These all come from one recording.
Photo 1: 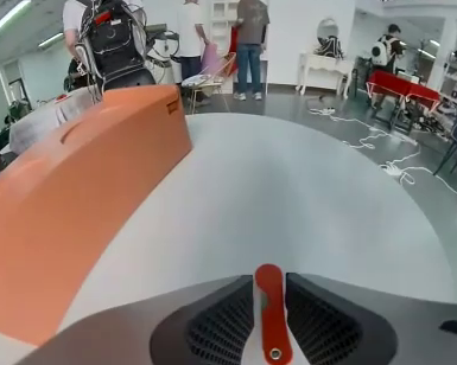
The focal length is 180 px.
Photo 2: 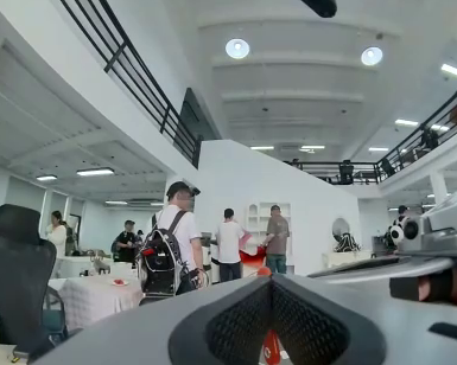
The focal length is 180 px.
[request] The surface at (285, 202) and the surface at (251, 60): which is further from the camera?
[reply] the surface at (251, 60)
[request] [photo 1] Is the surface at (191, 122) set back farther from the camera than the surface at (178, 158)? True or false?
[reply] true
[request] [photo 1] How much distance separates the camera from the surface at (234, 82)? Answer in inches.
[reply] approx. 107 inches
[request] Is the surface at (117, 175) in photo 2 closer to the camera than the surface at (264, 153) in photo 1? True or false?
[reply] false
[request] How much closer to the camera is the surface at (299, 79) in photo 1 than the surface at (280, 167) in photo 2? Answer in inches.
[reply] 42 inches
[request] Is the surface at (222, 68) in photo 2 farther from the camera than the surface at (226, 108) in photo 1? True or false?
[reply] true
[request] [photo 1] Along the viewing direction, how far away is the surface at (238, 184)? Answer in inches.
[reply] approx. 7 inches
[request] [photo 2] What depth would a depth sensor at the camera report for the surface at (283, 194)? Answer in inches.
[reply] approx. 152 inches
